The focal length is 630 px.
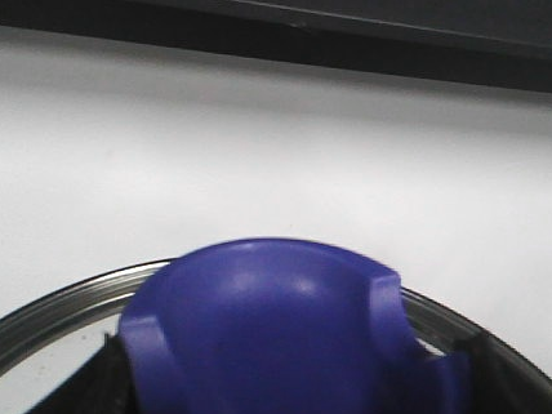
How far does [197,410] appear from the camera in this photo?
10.4cm

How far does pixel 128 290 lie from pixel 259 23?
4.45 inches

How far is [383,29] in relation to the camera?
24.8cm

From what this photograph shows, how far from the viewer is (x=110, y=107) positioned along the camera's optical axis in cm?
30.6

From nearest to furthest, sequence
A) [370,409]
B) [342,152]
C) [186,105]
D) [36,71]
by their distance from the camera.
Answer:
[370,409], [36,71], [186,105], [342,152]

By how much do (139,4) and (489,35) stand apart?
0.142 metres

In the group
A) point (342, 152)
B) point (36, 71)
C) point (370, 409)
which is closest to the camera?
point (370, 409)

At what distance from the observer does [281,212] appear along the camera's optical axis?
0.357 m

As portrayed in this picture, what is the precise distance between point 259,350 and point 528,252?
34.6 cm

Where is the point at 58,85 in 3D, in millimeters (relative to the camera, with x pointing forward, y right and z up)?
(295, -99, 55)

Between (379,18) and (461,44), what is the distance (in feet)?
0.132

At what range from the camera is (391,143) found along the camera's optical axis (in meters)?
0.356

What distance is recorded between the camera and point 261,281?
13.0cm

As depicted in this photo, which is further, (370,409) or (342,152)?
(342,152)

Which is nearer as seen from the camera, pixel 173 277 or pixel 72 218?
pixel 173 277

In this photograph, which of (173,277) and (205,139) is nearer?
(173,277)

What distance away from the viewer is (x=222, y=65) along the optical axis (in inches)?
12.23

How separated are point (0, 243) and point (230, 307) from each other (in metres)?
0.235

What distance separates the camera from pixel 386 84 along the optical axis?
33.8 cm

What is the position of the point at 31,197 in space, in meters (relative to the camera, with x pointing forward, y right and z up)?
(0.317, -0.119, 0.004)

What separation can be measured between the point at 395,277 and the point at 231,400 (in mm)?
40

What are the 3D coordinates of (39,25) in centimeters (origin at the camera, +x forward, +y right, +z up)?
(22.5, -8.2, 6.3)

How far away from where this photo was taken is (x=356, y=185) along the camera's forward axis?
36.2 cm
